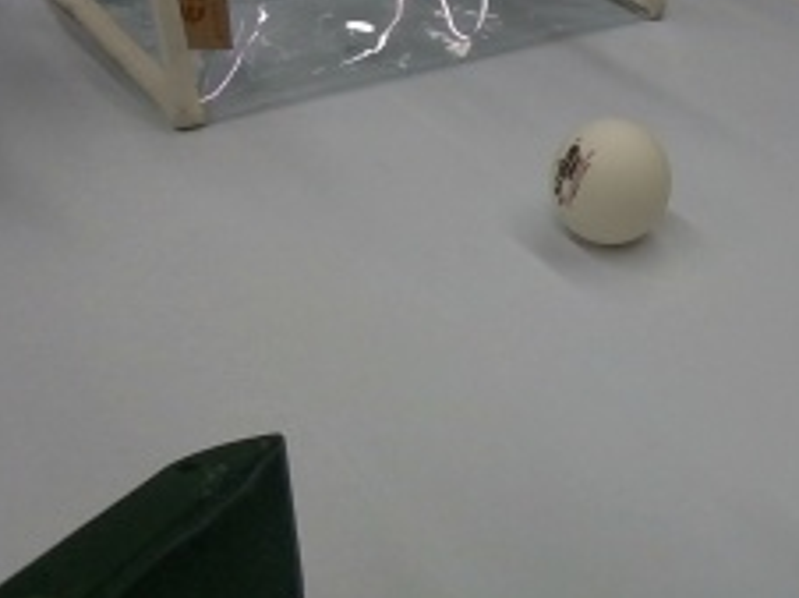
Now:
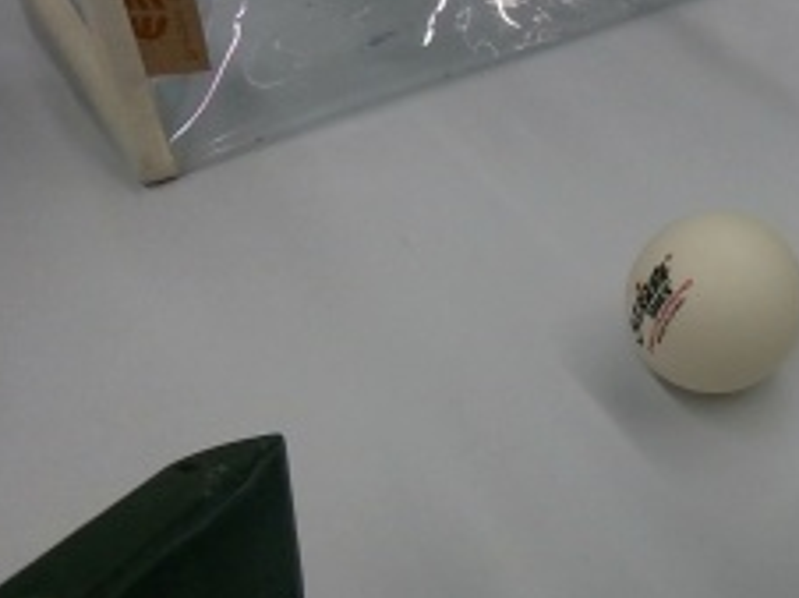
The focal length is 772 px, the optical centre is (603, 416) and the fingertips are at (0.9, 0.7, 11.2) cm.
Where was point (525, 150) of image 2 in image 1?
[471, 115]
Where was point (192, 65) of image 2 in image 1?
[218, 43]
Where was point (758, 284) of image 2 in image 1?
[637, 160]
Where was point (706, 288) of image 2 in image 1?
[603, 158]
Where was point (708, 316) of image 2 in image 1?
[605, 178]
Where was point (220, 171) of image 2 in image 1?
[238, 124]
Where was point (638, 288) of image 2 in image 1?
[558, 163]
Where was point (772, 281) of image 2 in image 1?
[646, 156]
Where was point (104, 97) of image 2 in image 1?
[138, 68]
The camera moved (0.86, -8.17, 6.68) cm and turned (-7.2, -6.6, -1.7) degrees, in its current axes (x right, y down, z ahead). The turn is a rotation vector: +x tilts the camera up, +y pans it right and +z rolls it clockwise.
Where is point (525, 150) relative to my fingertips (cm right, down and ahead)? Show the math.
Same point in image 1: (471, 115)
Lens distortion: small
Corrected for the turn = (471, 115) rotated by (7.2, 6.6, 1.7) degrees = (567, -1)
Parallax in y = -1 - 150 = -151 px
Pixels from centre = -1 - 416 = -417 px
Depth = (focal length · move down - pixels from centre · move ahead) / parallax = (772 · (-8.17) - (-417) · 6.68) / (-151) = (-6307.24 - (-2785.56)) / (-151) = -3521.68 / (-151) = 23.3 cm
Right of the camera = (x - centre x) · depth / focal length = (525 - 603) · 23.3 / 772 = -2.4 cm
Down from the camera = (y - centre y) · depth / focal length = (150 - 416) · 23.3 / 772 = -8.0 cm
From the fingertips = (right, down, depth) - fingertips = (-2.4, -8.0, 23.3) - (0.9, 0.7, 11.2) = (-3.3, -8.7, 12.1) cm
Between the fingers? no
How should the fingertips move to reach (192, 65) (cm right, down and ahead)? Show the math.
Same point in image 1: (218, 43)
Lens distortion: small
Corrected for the turn = (218, 43) rotated by (7.2, 6.6, 1.7) degrees = (313, -73)
Parallax in y = -73 - 65 = -138 px
Pixels from centre = -73 - 416 = -489 px
Depth = (focal length · move down - pixels from centre · move ahead) / parallax = (772 · (-8.17) - (-489) · 6.68) / (-138) = (-6307.24 - (-3266.52)) / (-138) = -3040.72 / (-138) = 22.0 cm
Right of the camera = (x - centre x) · depth / focal length = (192 - 603) · 22.0 / 772 = -11.7 cm
Down from the camera = (y - centre y) · depth / focal length = (65 - 416) · 22.0 / 772 = -10.0 cm
From the fingertips = (right, down, depth) - fingertips = (-11.7, -10.0, 22.0) - (0.9, 0.7, 11.2) = (-12.6, -10.7, 10.8) cm
Between the fingers? no
